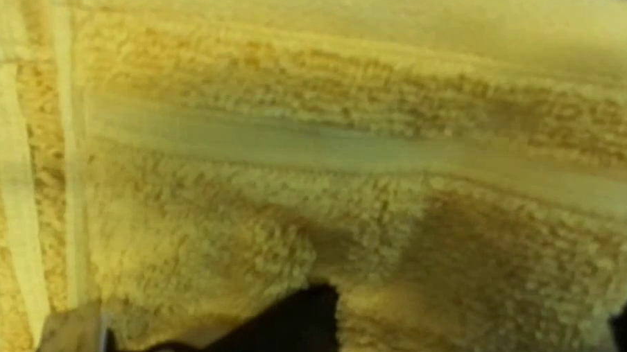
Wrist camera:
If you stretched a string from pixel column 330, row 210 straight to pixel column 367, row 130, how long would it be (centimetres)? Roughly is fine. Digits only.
2
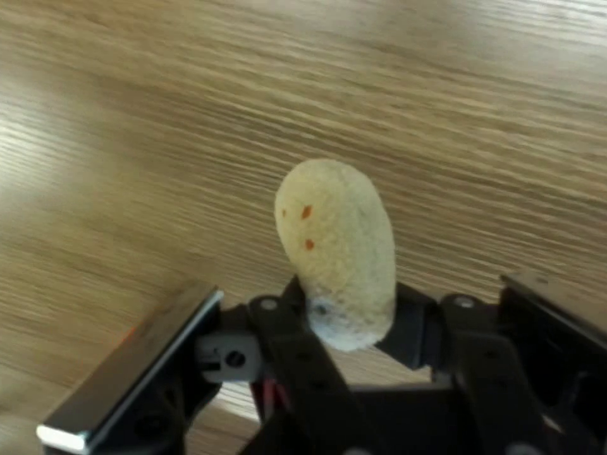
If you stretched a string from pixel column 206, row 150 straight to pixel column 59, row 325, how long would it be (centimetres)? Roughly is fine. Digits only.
16
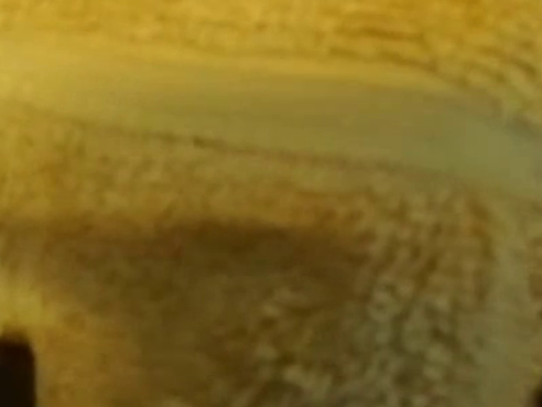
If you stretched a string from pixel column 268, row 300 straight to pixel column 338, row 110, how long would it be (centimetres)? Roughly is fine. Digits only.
3
